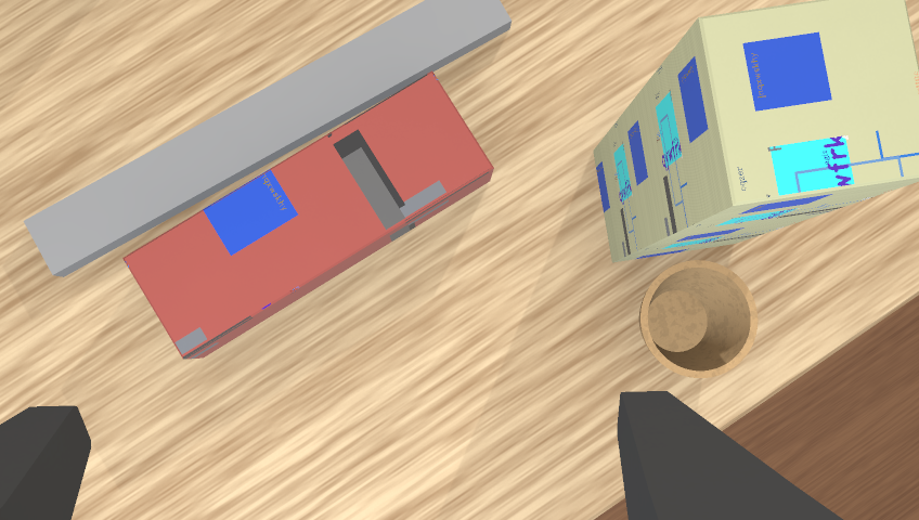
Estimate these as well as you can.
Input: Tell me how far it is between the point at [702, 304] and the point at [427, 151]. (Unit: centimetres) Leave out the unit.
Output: 14.1
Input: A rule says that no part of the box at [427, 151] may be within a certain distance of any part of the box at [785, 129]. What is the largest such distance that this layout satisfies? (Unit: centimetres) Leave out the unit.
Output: 4.9
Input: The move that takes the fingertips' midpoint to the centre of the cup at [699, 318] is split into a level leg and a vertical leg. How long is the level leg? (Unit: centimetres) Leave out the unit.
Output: 12.2
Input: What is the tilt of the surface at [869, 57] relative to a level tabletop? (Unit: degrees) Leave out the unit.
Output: 0
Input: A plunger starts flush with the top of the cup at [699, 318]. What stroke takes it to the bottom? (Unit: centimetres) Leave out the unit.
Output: 3.6
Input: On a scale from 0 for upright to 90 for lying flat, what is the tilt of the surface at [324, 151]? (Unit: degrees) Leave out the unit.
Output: 90
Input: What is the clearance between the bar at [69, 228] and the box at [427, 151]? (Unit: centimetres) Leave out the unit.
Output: 0.8
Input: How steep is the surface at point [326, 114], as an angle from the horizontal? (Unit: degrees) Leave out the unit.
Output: 1
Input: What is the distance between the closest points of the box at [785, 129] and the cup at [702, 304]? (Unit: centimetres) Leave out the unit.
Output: 0.6
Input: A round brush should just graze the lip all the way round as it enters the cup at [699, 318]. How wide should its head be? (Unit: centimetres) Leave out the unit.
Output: 4.2
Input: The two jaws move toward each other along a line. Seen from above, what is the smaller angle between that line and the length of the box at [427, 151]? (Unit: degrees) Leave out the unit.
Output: 31
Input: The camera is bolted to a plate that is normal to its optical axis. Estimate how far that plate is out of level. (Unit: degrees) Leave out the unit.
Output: 5
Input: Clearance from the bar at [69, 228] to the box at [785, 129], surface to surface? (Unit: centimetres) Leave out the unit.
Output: 6.8
